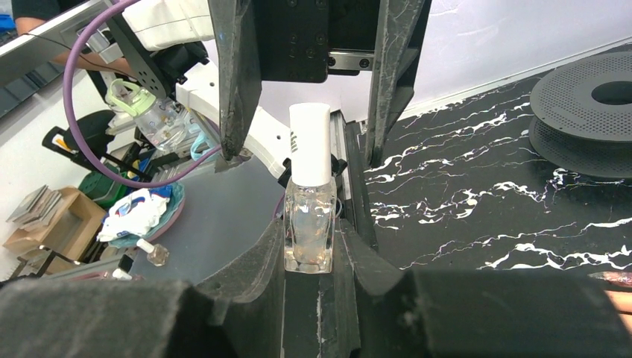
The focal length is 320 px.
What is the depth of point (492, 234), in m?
0.434
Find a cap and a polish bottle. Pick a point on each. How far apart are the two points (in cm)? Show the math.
Cap: pixel (310, 119), depth ≈ 11.7 cm
Polish bottle: pixel (310, 190), depth ≈ 12.4 cm
Offset across the image ≈ 2.6 cm
Depth offset = 12.4 − 11.7 = 0.7 cm
Total distance = √(offset across the image² + depth offset²) = √(2.6² + 0.7²) = 2.7 cm
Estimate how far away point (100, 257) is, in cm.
200.9
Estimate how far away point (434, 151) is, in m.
0.583
